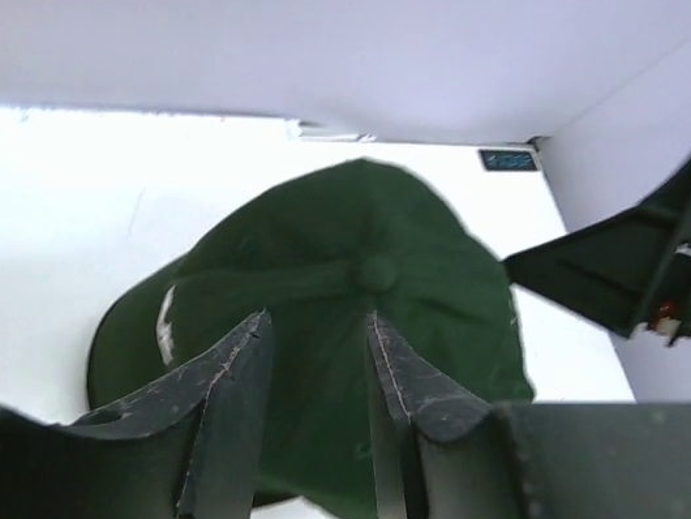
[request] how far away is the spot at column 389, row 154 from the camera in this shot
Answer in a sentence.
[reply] It's roughly 24.1 in from the lens.
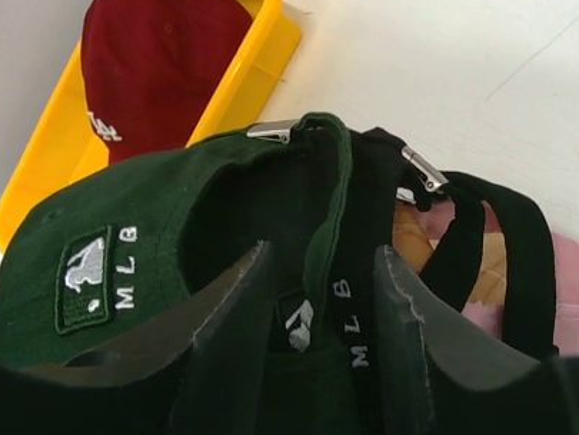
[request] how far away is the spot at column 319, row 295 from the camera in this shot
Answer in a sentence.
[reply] It's roughly 6.1 in from the lens.
